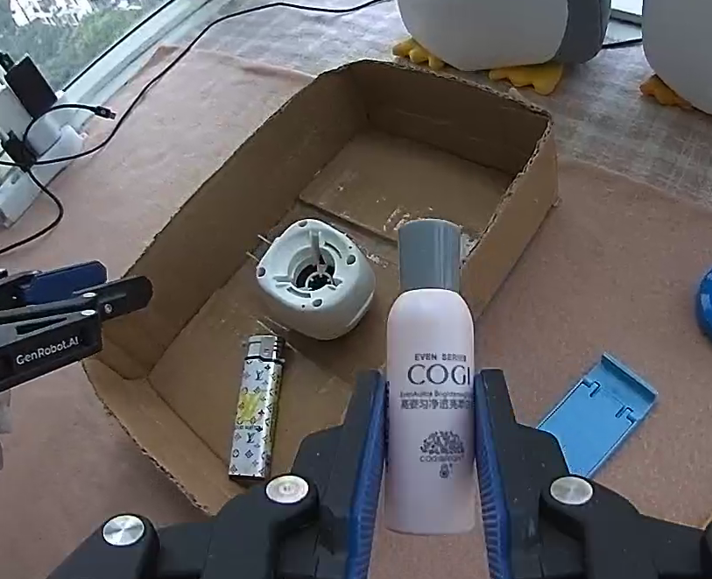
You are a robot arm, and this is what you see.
**From this vantage point, how far off is the box @ (514, 200)?**
Roughly 0.245 m.

**Need depth of the bottle @ (431, 401) from the camera.**
Roughly 0.119 m.

**At what distance from the camera does the point at (236, 546) appear?**
Roughly 0.070 m.

**Tell me the distance from the viewpoint to the point at (297, 12).**
Roughly 0.551 m.

**Tell me the distance between the box @ (514, 200) and the bottle @ (431, 401).**
Roughly 0.154 m.

**Camera-to-point at (43, 60) range?**
Roughly 0.552 m.

